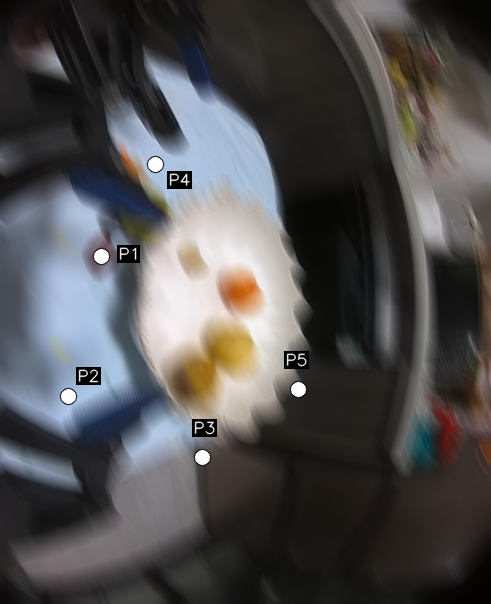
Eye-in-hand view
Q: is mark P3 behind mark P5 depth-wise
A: yes
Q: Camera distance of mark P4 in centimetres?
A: 23.3 cm
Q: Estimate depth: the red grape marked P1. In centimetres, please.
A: 18.1 cm
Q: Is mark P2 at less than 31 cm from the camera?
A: yes
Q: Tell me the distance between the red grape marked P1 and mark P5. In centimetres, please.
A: 74.5 cm
